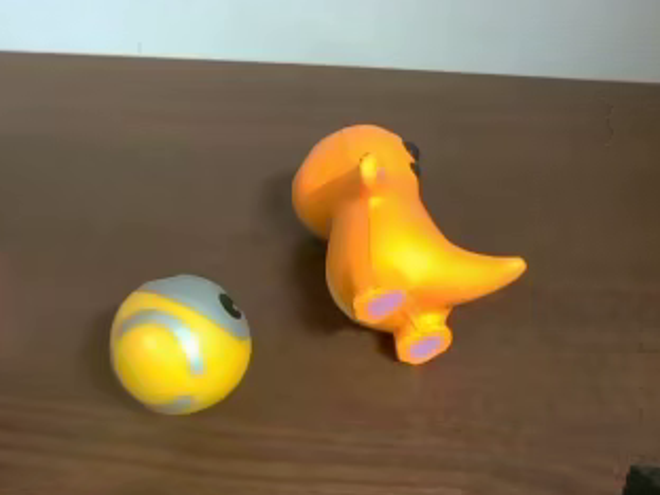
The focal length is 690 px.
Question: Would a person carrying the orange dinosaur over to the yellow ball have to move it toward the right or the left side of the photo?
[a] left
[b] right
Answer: [a] left

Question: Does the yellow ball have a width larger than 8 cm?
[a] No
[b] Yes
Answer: [a] No

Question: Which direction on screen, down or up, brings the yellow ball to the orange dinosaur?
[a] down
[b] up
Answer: [b] up

